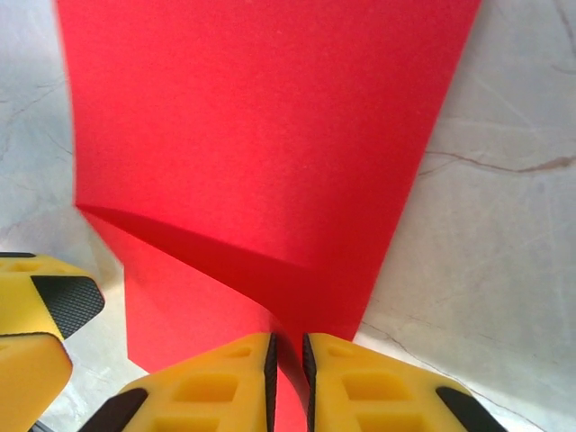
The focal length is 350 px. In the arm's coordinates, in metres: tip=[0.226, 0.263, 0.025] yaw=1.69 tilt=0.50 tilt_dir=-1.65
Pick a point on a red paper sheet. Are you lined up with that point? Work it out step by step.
Red paper sheet: at (253, 132)
Spot straight below the gripper: (312, 320)
Error right in the picture ~ -0.018 m
Error up in the picture ~ 0.053 m
Picture right, in the arm's axes = (cos(yaw), sin(yaw)) = (cos(1.69), sin(1.69)) = (-0.119, 0.993)
Picture up, in the arm's axes = (-sin(yaw), cos(yaw)) = (-0.993, -0.119)
Move = error right * picture right + error up * picture up = -0.018 * (-0.119, 0.993) + 0.053 * (-0.993, -0.119) = (-0.050, -0.024) m
New position = tip + move = (0.226, 0.263) + (-0.050, -0.024) = (0.176, 0.239) m
Distance to move = sqrt((-0.050)**2 + (-0.024)**2) = 0.055 m
Lined up (within 0.02 m)? 0.055 >= 0.02, so no
